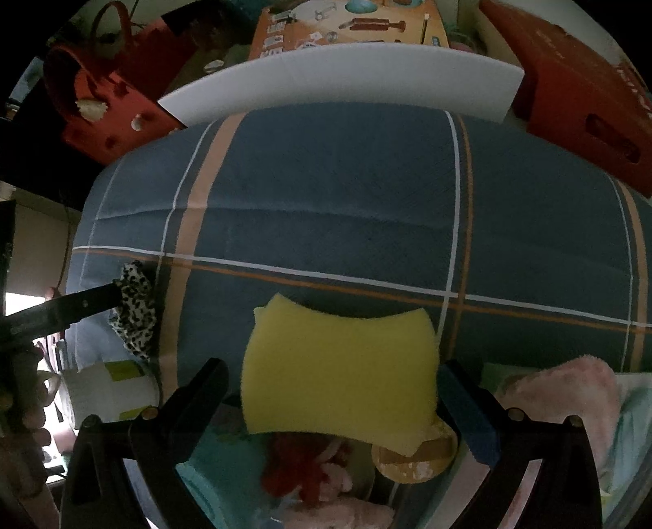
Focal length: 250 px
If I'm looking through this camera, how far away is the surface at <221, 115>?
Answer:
About 23.0 centimeters
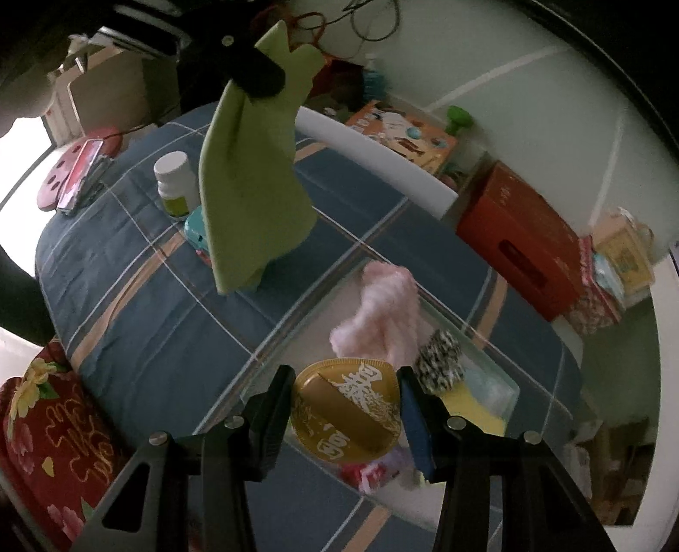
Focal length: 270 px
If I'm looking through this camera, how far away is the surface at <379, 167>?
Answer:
About 50.3 centimeters
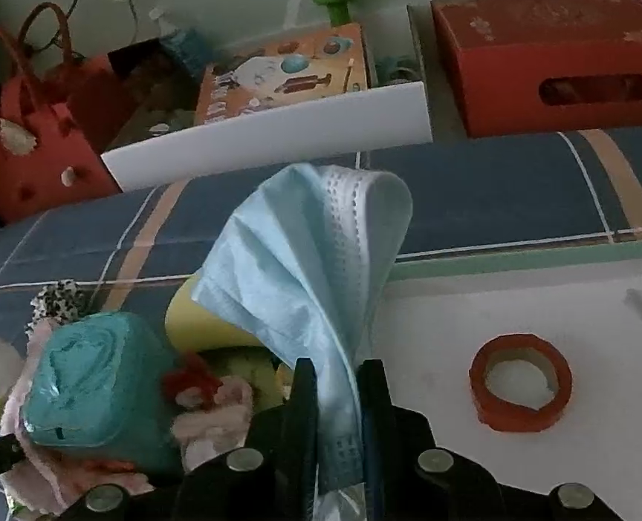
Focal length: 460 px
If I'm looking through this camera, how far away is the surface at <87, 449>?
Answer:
About 19.8 centimeters
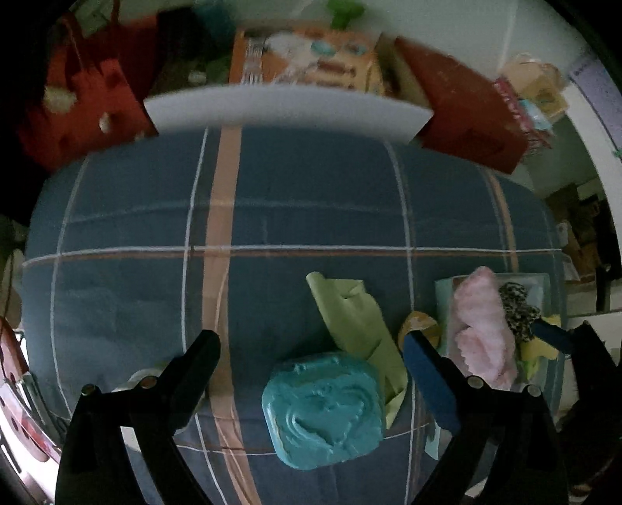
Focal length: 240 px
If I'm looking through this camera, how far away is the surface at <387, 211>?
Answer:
About 26.0 centimeters
